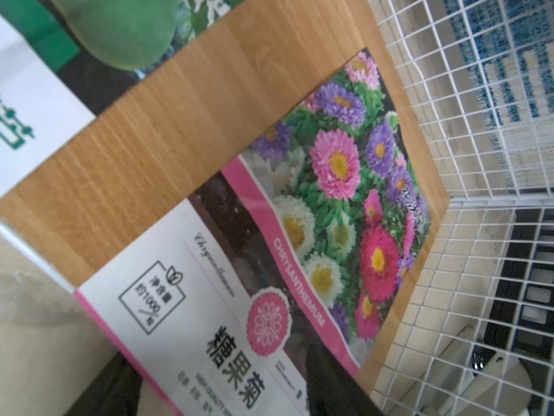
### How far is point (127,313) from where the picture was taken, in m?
~0.083 metres

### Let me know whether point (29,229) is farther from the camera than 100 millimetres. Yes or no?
No

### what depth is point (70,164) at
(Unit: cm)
~6.9 centimetres

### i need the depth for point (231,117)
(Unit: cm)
~10.5 centimetres

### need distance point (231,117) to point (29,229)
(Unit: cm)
~7.3 centimetres

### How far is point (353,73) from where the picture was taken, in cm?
~14.9 centimetres

